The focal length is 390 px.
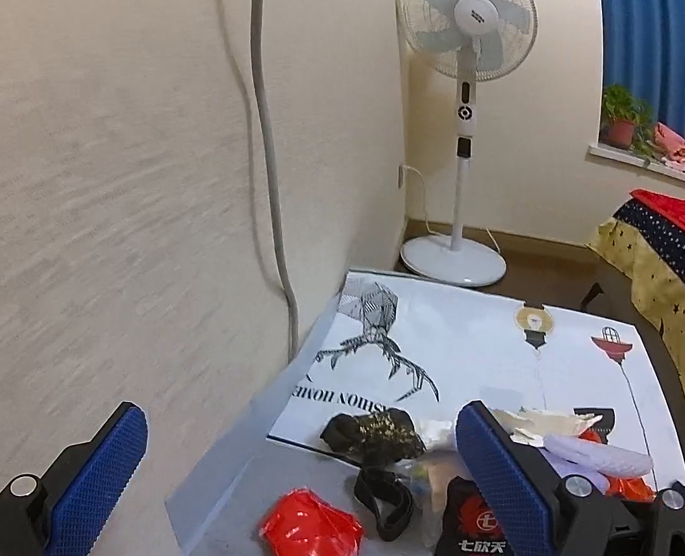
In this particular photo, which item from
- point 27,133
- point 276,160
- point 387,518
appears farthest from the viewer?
point 276,160

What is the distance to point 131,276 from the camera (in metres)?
0.17

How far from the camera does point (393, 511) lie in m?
0.27

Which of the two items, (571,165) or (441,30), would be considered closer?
(441,30)

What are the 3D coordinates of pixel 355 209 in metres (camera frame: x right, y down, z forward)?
(0.022, -0.114, 0.645)

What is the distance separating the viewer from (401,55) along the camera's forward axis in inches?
42.03

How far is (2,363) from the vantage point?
9.9cm

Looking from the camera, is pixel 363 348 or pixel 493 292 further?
pixel 493 292

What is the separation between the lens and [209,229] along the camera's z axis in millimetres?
235

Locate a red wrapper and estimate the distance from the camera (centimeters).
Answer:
(313, 534), 24.4 centimeters

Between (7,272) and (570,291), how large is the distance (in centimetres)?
153.1

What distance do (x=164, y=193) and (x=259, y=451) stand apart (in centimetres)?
25.4

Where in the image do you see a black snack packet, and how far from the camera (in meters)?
[474, 528], 0.237 meters

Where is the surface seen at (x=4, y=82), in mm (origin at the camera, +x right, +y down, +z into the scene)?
(-113, -71, 83)

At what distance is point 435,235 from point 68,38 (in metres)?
1.49

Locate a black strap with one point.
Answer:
(382,503)

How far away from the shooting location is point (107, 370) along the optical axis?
0.16 m

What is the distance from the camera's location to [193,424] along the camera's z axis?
0.777 ft

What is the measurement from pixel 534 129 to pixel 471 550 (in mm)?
1465

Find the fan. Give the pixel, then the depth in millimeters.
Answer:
(465, 16), 887 millimeters

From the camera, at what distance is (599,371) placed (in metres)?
0.43
